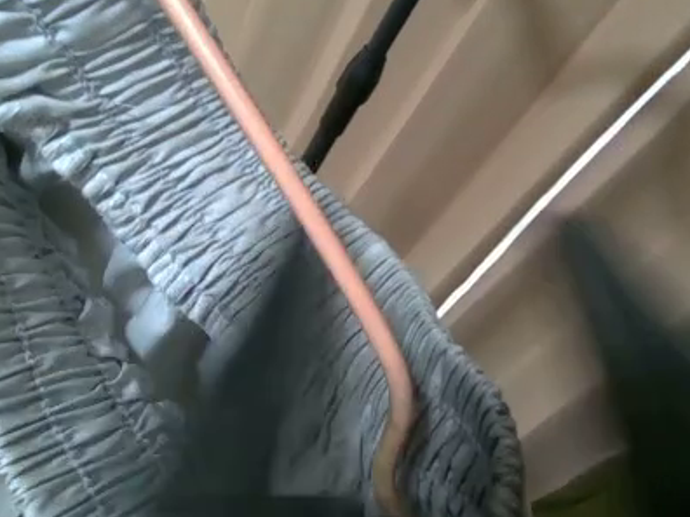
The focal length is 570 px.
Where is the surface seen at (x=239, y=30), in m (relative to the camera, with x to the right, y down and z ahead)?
(-0.165, -0.364, 0.909)

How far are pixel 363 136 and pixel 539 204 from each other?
1.002 ft

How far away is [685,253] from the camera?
22.23 inches

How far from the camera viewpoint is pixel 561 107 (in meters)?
0.600

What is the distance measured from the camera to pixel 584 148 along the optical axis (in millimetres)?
605

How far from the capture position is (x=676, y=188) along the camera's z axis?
0.546 m

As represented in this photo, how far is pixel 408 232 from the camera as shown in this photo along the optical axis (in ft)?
2.678

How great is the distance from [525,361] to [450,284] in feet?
0.492

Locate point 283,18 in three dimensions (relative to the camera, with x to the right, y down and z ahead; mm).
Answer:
(-91, -366, 863)

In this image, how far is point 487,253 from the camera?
75.3 centimetres

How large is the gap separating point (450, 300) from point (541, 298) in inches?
5.80

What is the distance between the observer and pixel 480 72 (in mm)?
638

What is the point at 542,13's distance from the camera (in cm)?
56.8

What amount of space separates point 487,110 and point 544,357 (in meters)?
0.336

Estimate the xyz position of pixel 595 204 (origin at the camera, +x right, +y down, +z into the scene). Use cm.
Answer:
(28.6, -6.1, 61.9)

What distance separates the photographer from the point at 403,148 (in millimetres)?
759

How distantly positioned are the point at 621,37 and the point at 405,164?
31.6 centimetres

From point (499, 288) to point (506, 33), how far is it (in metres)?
0.328
